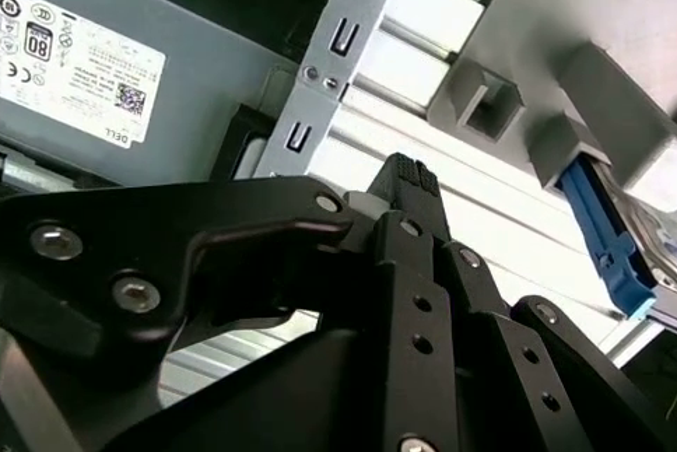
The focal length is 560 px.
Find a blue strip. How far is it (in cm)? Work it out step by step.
Location: (611, 248)
Opposite edges: (589, 249), (625, 231)
Span in pixels = sqrt((625 - 589)**2 + (249 - 231)**2) = 40 px
Actual span ~ 1.9 cm
Distance = focal length * actual span / span in pixels = 560 * 1.9 / 40 = 26.6 cm
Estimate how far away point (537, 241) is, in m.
0.418
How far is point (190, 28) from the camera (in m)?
0.186
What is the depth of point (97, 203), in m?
0.083
